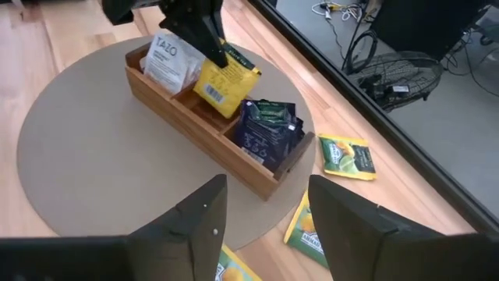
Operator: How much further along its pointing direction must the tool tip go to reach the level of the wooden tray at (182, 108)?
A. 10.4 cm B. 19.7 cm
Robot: B.
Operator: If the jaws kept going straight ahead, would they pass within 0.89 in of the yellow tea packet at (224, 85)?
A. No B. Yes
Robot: A.
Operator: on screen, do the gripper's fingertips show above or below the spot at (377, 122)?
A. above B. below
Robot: B.
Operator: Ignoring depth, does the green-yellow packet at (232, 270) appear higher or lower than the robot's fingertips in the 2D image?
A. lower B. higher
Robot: A.
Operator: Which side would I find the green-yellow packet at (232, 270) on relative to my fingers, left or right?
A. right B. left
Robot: B.
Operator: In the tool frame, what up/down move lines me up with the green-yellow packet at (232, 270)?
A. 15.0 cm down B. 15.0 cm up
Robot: A.
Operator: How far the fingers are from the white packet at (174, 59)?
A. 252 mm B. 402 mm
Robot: A.
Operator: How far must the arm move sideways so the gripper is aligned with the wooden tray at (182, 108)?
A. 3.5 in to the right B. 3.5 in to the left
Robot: B.
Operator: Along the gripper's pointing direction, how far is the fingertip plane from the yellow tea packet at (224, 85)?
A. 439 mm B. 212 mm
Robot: B.
